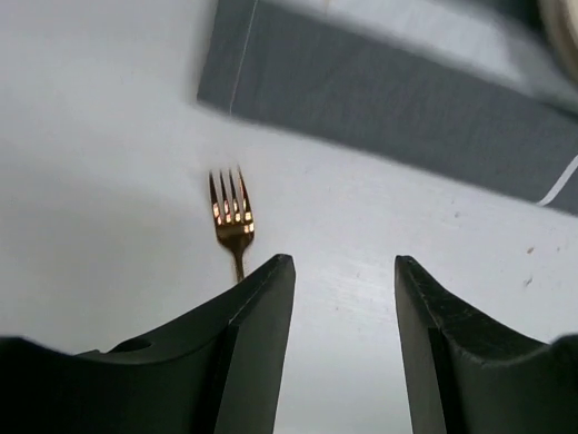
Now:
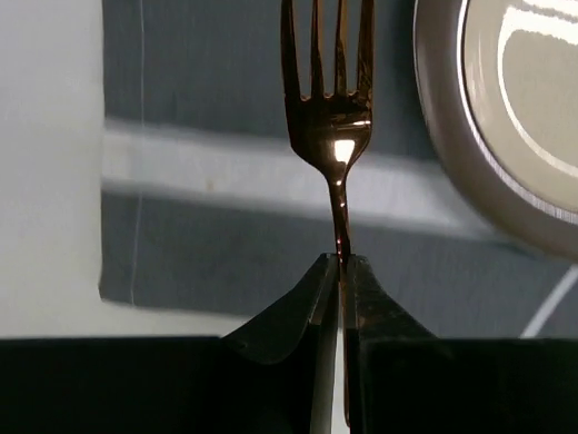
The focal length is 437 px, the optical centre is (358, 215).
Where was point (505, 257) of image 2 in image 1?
[551, 115]
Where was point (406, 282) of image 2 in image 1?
[474, 126]
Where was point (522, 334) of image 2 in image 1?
[552, 188]
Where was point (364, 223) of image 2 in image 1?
[451, 66]
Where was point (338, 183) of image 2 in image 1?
moved
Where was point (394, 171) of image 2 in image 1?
[483, 22]
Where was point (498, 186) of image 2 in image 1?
[570, 40]
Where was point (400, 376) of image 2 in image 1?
on the gripper
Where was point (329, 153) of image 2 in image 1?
moved
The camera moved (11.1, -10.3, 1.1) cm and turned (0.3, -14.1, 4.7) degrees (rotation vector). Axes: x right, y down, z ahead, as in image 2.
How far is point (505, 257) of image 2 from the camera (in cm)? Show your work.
Match in image 1: (551, 115)
Lens distortion: small
Corrected for the turn = (551, 115) rotated by (-0.3, 14.1, -4.7) degrees = (687, 79)
Parallax in x = 687 − 505 = 182 px
Pixels from centre = 687 − 358 = 329 px
Depth = (focal length × move right − pixels from centre × move ahead) ÷ parallax = (437 × 11.1 − 329 × 1.1) ÷ 182 = (4850.7 − 361.9) ÷ 182 = 4488.8 ÷ 182 = 24.7 cm
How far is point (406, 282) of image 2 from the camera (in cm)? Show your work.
Match in image 1: (474, 126)
Lens distortion: small
Corrected for the turn = (474, 126) rotated by (-0.3, 14.1, -4.7) degrees = (591, 105)
Parallax in x = 591 − 406 = 185 px
Pixels from centre = 591 − 358 = 233 px
Depth = (focal length × move right − pixels from centre × move ahead) ÷ parallax = (437 × 11.1 − 233 × 1.1) ÷ 185 = (4850.7 − 256.3) ÷ 185 = 4594.4 ÷ 185 = 24.8 cm
